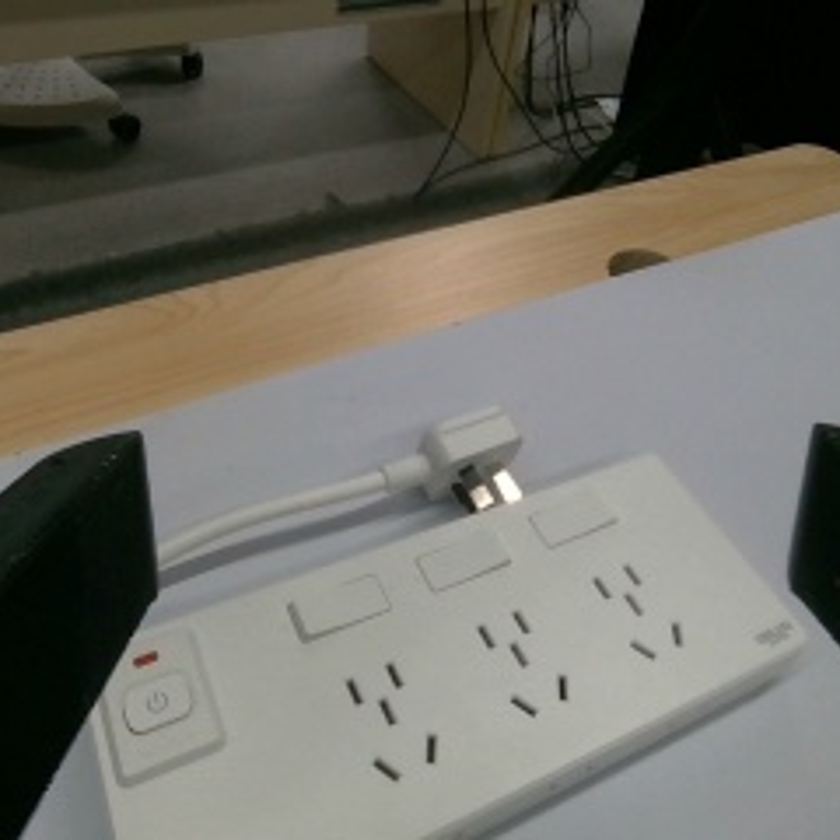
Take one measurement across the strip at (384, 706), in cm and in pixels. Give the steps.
True size ≈ 21.1 cm
Endpoints: (111, 802), (758, 576)
Apparent size = √((758 − 111)² + (802 − 576)²) = 685 px
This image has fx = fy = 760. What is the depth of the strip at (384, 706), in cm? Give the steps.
Depth = focal length × true size / apparent size = 760 × 21.1 / 685 = 23.4 cm
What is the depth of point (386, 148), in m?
1.74
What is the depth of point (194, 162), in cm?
163.5
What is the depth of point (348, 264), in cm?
42.6
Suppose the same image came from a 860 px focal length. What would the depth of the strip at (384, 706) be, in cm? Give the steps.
Depth = focal length × true size / apparent size = 860 × 21.1 / 685 = 26.5 cm
